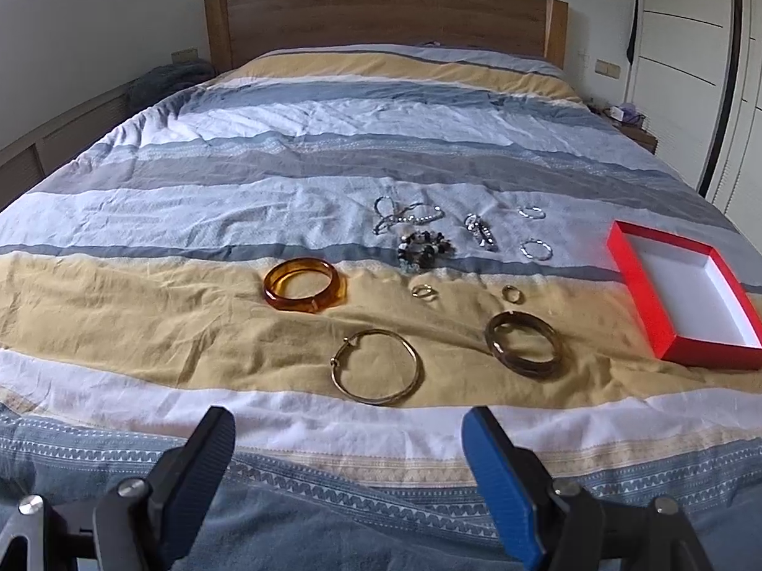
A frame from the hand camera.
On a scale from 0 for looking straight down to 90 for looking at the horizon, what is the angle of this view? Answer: approx. 50°
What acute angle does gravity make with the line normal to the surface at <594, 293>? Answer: approx. 0°
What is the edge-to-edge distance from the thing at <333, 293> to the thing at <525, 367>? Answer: approx. 0.14 m
